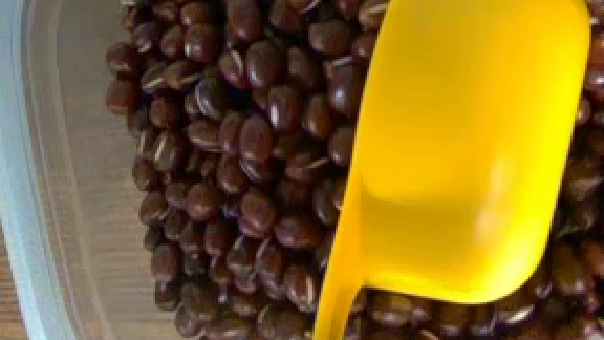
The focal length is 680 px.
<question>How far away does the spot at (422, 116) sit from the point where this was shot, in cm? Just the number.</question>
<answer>9.7</answer>
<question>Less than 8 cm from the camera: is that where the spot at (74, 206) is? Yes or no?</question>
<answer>No.</answer>
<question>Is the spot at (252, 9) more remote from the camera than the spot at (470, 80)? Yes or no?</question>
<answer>Yes.</answer>
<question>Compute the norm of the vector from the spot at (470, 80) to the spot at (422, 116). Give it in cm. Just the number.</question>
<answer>0.9</answer>
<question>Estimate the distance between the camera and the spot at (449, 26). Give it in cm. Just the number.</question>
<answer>9.8</answer>
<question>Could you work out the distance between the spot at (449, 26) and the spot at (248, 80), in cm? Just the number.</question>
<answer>4.1</answer>
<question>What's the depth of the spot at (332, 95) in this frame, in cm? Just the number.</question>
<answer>11.9</answer>
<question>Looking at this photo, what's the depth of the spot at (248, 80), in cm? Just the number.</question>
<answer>12.4</answer>
